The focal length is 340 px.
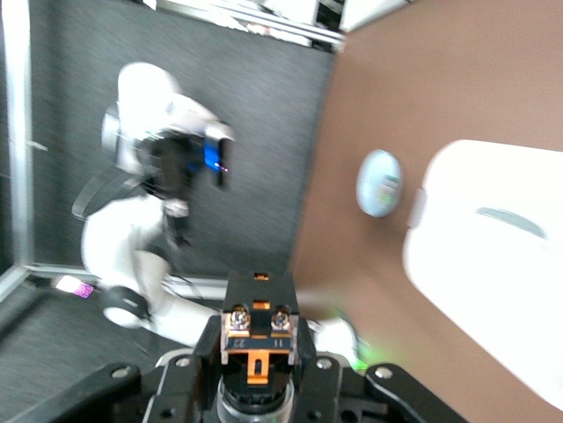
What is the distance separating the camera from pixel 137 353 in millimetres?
1206

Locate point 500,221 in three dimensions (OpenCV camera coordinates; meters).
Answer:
(0.270, 0.011, 0.421)

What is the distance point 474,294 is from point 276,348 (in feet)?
1.360

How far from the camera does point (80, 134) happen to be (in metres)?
1.401

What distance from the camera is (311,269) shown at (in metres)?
1.439

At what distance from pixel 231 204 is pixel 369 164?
77.5cm

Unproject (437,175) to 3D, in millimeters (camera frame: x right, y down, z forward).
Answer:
(247, -60, 543)

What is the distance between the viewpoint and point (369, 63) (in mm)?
1149

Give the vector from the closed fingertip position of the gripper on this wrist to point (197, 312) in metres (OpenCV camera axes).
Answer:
(-0.211, 0.196, 0.713)

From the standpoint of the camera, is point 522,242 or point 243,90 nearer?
point 522,242

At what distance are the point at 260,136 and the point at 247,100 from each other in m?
0.167

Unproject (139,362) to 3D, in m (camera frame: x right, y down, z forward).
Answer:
(-0.501, 0.519, 1.173)

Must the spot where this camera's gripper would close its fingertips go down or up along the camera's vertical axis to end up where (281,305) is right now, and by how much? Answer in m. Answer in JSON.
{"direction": "up", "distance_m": 0.023}

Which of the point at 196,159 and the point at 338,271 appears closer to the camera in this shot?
the point at 196,159

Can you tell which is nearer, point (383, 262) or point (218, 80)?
point (383, 262)

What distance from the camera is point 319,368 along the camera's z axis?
0.114 metres

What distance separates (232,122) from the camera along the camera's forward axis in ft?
4.990

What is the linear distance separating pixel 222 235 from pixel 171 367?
154.8 centimetres

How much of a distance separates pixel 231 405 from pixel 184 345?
121.4 centimetres

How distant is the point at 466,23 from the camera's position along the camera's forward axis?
0.724 meters

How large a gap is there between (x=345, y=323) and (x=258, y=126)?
0.934 meters

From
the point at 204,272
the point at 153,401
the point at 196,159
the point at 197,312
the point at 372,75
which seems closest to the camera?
the point at 153,401

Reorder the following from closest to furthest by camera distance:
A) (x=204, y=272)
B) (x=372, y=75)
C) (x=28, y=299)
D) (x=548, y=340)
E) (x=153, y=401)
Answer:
(x=153, y=401), (x=548, y=340), (x=372, y=75), (x=28, y=299), (x=204, y=272)

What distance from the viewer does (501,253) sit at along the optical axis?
0.414 metres

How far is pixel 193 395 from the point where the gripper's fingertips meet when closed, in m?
0.069

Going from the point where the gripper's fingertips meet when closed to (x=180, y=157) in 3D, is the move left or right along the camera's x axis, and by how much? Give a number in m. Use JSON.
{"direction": "left", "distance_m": 0.127}

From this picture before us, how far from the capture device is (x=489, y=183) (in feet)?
1.447
